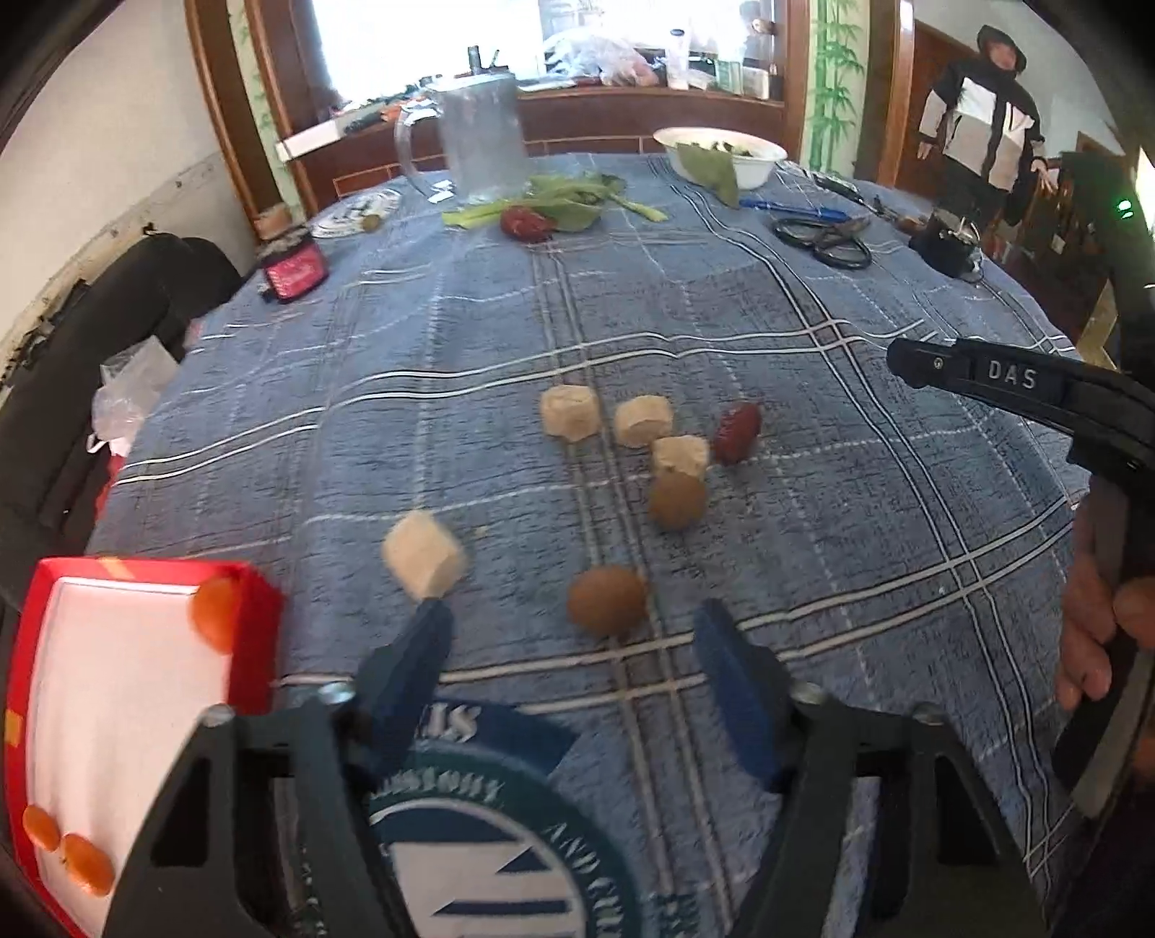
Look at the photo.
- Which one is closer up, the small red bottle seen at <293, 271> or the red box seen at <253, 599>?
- the red box
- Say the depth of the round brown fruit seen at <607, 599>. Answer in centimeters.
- roughly 13.5 cm
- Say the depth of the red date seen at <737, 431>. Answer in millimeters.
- roughly 177 mm
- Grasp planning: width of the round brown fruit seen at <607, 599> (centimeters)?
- roughly 2.6 cm
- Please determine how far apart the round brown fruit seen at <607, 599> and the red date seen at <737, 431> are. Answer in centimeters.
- roughly 9.3 cm
